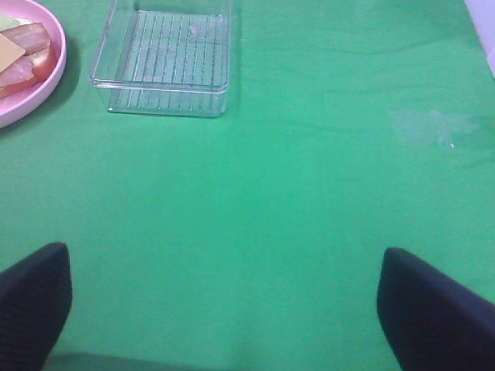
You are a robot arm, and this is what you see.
**Question:** Could you estimate how far the green cloth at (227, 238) is from the camera, in cm?
**Answer:** 36.1

